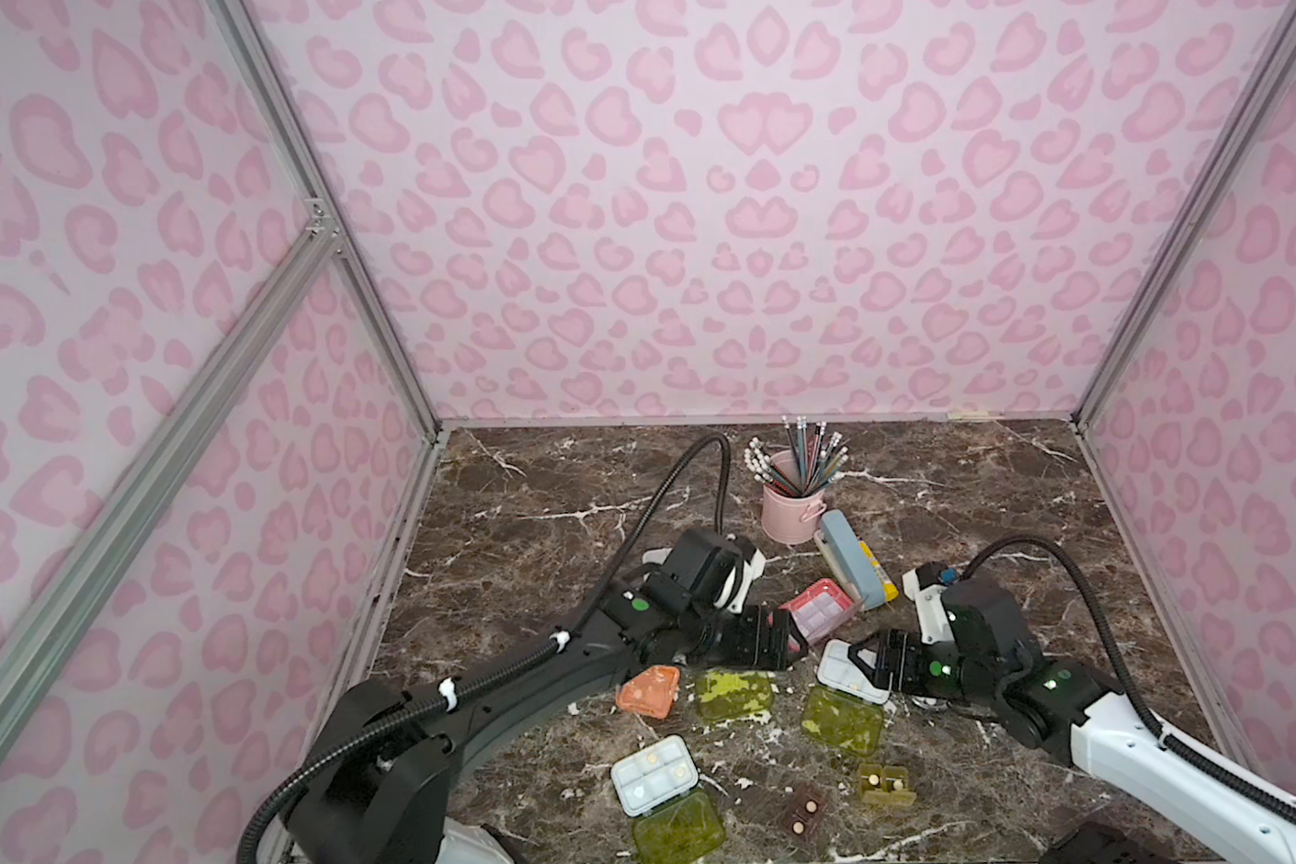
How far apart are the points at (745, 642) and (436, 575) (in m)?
0.558
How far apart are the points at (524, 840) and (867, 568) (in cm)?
55.5
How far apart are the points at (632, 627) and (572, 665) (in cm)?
6.9
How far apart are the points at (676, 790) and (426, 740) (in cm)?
45.5
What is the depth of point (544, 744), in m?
0.876
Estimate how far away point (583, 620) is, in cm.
56.8
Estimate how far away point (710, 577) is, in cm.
66.3
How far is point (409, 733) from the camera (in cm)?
45.6
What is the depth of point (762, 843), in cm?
80.2
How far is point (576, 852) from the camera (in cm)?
79.7
